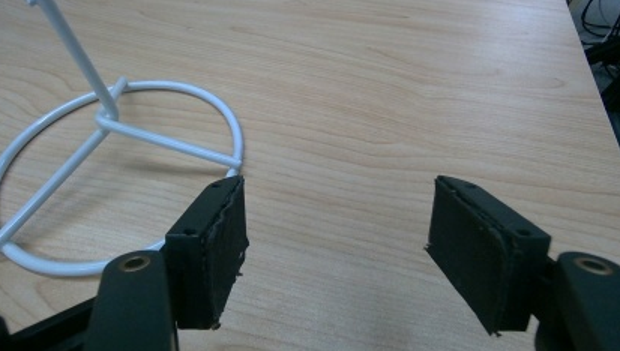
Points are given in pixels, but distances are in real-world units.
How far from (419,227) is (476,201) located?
79 millimetres

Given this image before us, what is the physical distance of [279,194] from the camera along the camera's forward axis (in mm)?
169

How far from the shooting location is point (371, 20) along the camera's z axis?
0.28 metres

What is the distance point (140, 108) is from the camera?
21.0 centimetres

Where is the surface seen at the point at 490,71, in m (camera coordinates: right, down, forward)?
(0.130, -0.075, 0.233)

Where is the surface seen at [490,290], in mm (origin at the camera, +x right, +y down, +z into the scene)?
(41, 26, 73)

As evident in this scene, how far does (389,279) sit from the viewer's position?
0.14 meters

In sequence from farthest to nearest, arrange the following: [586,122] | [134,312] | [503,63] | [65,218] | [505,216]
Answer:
[503,63]
[586,122]
[65,218]
[505,216]
[134,312]

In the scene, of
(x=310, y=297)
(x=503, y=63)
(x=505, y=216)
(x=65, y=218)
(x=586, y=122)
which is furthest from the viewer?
(x=503, y=63)

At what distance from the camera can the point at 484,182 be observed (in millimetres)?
174

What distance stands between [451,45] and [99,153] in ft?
0.84

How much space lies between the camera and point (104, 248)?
5.98 inches

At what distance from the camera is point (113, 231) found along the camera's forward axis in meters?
0.16

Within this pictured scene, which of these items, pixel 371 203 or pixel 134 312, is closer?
pixel 134 312

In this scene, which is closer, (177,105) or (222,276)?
(222,276)

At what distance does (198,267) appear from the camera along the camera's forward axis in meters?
0.07

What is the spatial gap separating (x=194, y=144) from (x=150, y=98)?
5.7 centimetres

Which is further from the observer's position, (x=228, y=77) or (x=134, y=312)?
(x=228, y=77)

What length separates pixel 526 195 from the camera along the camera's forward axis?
16.8 cm

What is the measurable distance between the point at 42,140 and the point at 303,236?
0.17 m

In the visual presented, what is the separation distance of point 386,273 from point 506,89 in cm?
16.3

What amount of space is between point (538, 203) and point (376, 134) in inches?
3.59

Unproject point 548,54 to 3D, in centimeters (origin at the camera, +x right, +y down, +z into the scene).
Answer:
(18.1, -9.2, 24.5)
